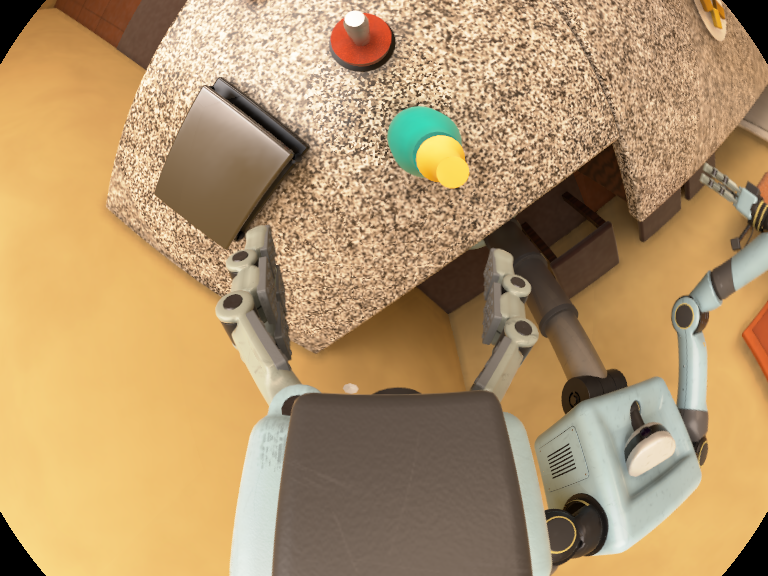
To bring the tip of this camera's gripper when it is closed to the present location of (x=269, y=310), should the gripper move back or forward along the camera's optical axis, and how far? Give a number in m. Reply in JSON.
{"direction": "back", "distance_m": 0.049}

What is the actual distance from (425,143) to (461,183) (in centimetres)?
6.5

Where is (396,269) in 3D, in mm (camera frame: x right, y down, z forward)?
(29, -43, 624)

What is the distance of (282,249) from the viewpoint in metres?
0.58

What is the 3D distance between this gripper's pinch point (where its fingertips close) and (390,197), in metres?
0.40

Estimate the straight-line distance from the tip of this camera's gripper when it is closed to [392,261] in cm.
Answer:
46.7

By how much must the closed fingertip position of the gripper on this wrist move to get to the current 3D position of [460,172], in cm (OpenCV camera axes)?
(7.2, -9.2, 8.3)

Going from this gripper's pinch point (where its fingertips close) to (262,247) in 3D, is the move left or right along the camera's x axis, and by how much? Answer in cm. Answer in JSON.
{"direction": "left", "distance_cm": 5.5}

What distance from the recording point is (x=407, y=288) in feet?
2.17

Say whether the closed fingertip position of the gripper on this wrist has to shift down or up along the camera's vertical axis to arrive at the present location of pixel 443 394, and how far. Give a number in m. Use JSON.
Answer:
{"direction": "down", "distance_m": 0.032}

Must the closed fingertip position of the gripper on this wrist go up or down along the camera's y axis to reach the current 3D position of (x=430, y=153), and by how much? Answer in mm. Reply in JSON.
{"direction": "up", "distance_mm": 122}

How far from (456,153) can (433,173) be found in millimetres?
32

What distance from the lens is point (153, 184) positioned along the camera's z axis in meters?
0.44

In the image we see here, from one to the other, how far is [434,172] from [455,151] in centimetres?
3.3

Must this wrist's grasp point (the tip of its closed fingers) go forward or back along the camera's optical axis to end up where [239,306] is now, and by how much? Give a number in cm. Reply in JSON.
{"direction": "back", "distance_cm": 6.3}

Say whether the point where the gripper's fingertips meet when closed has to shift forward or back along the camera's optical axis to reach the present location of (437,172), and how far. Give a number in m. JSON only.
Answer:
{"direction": "forward", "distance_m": 0.083}

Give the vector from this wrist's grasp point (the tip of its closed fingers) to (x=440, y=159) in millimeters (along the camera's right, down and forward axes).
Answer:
(54, -106, 85)

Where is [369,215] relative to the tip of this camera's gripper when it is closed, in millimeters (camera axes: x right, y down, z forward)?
(-29, -132, 388)

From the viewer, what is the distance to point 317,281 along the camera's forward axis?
643 mm

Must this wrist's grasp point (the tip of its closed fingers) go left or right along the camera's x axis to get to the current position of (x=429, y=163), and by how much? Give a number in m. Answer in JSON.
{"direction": "right", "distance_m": 0.047}
